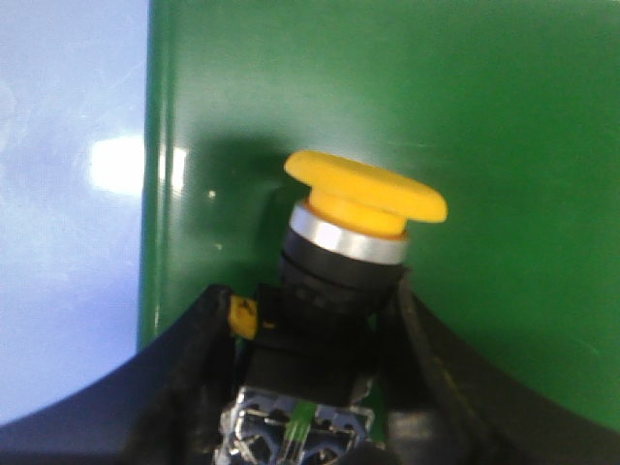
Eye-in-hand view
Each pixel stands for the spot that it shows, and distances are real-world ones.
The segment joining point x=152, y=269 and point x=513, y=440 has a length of 12 centimetres.
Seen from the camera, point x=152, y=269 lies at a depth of 15 centimetres.
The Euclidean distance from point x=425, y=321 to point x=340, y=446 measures 4 centimetres.
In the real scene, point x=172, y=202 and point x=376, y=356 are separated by 8 centimetres, point to point.
